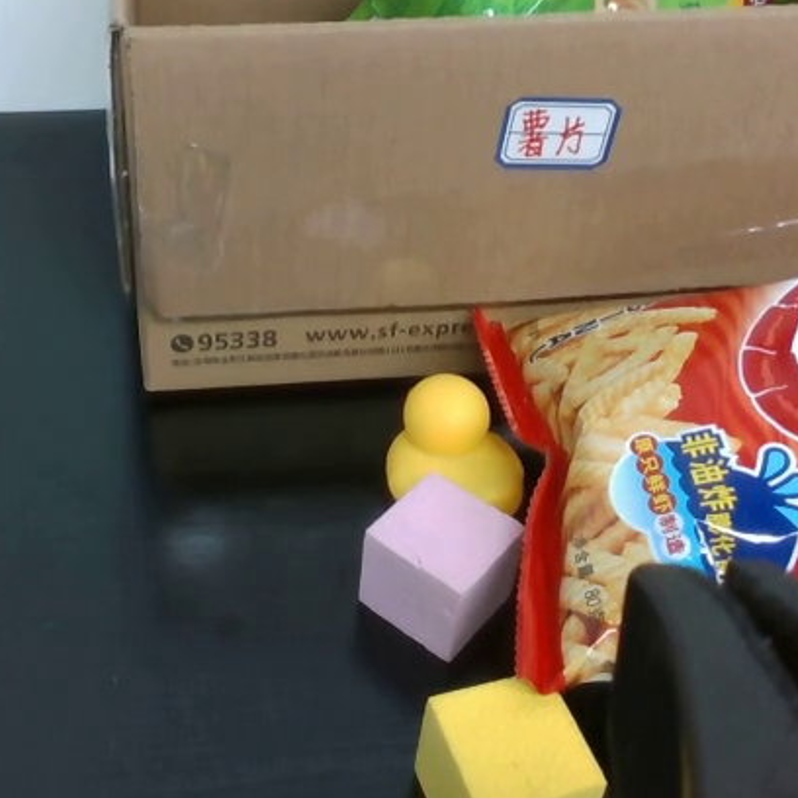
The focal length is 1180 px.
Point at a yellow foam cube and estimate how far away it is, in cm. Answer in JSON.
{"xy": [503, 746], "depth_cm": 31.3}
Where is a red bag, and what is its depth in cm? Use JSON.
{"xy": [728, 435], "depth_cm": 33.8}
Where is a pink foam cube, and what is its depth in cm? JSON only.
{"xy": [441, 562], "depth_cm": 36.1}
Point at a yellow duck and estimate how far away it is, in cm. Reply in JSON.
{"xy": [452, 439], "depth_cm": 40.4}
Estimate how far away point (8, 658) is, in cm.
37.2
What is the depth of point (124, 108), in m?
0.376
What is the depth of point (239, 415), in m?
0.456
